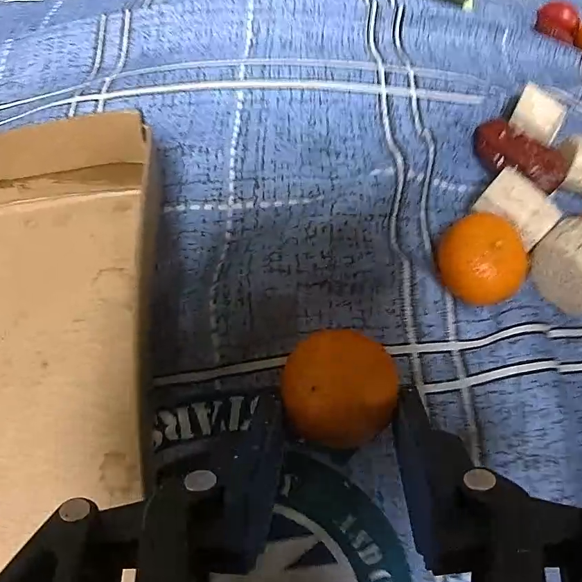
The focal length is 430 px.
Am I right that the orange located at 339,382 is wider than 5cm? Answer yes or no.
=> no
